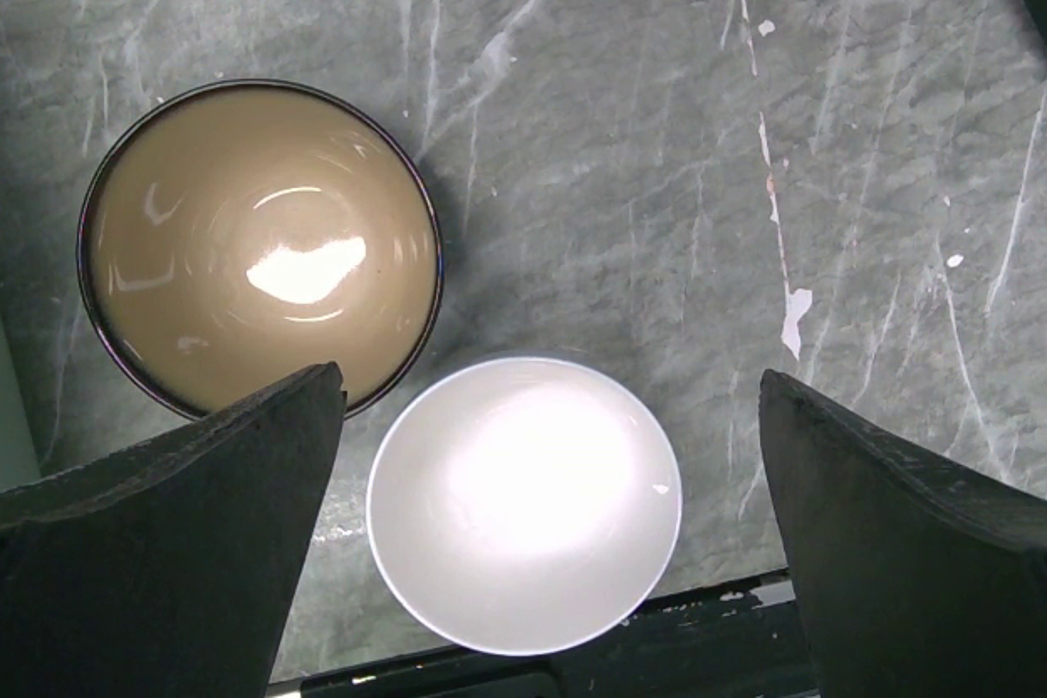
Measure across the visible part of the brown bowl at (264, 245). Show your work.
Real size ≈ 12.2 cm
Edge pixels: (77, 251), (440, 247)
Apparent size = √((440 − 77)² + (251 − 247)²) = 363 px
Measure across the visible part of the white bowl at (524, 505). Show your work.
Real size ≈ 11.9 cm
Edge pixels: (364, 506), (682, 506)
Apparent size = 682 − 364 = 318 px
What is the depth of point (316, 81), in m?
0.307
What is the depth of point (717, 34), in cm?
32.2
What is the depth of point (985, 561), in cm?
6.7
